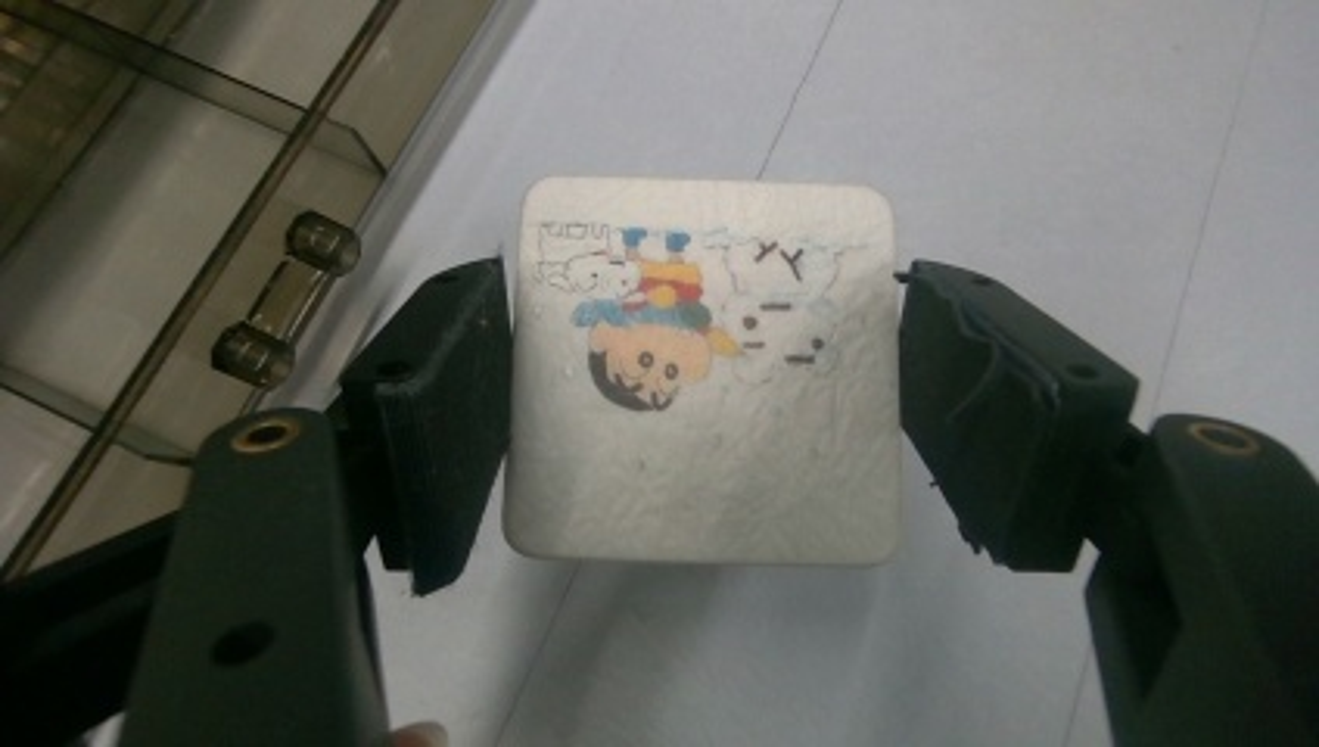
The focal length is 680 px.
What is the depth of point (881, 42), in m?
0.158
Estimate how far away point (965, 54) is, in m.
0.157
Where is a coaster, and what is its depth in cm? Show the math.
Location: (707, 446)
Endpoints: (700, 562), (710, 182)
Apparent span = √((710 - 700)² + (562 - 182)²) = 380 px
Actual span ≈ 6.0 cm
Distance = focal length × actual span / apparent span = 680 × 6.0 / 380 = 10.7 cm
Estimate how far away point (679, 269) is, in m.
0.108
